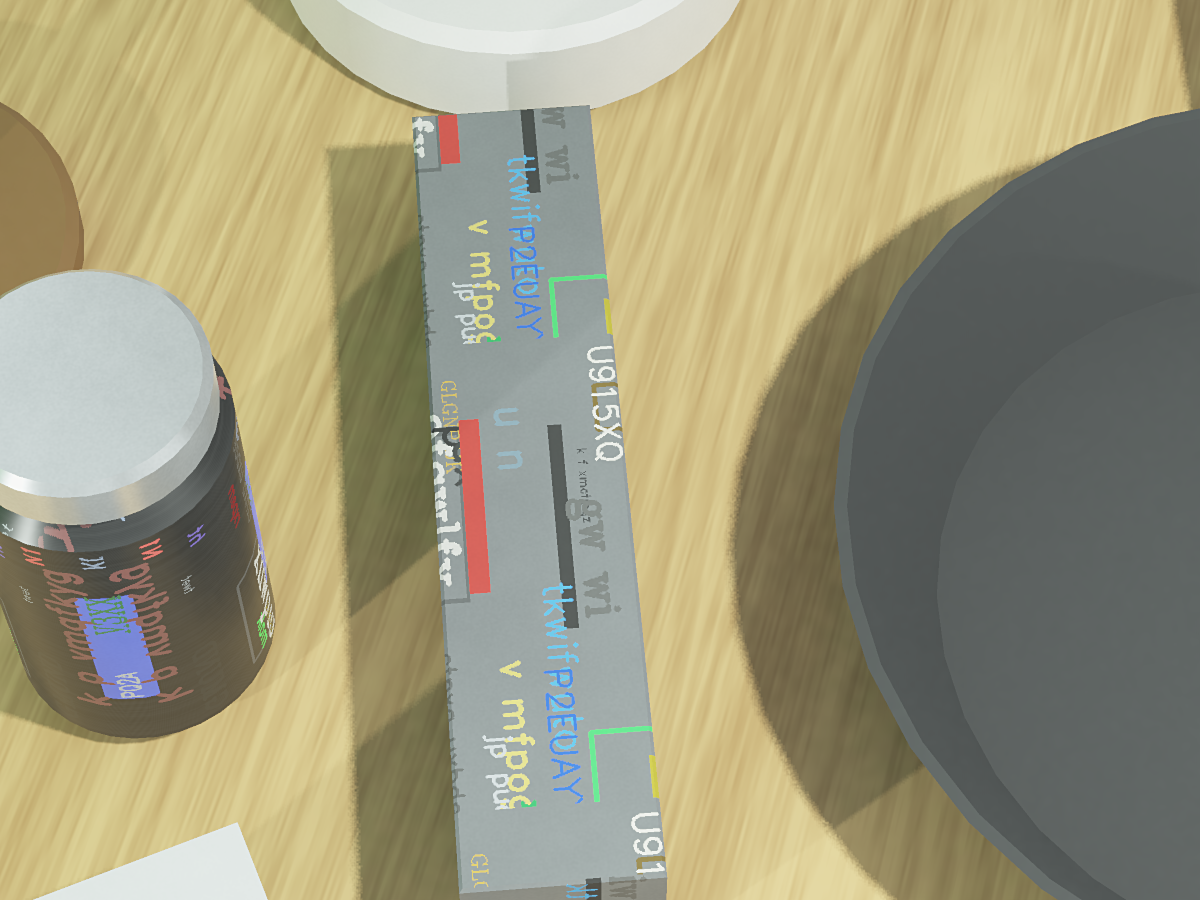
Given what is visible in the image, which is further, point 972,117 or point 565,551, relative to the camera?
point 972,117

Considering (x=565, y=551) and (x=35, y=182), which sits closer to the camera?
(x=565, y=551)

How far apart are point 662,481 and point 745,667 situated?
2.15 inches

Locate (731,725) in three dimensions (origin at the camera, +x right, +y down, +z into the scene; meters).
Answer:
(0.031, 0.064, 0.695)

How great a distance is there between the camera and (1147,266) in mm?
746

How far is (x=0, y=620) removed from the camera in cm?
71.0

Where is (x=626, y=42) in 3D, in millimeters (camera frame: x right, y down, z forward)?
(7, -105, 767)

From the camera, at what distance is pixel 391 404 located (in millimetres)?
742

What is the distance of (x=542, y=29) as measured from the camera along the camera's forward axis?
0.759 metres

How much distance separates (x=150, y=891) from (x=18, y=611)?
7.1 centimetres

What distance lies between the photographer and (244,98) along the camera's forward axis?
792mm

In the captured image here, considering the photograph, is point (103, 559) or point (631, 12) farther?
point (631, 12)

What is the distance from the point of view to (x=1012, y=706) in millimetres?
693

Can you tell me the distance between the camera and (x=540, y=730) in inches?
25.60

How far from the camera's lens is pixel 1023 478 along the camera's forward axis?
725mm

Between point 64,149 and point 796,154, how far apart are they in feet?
0.631

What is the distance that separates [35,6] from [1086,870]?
36.7 centimetres
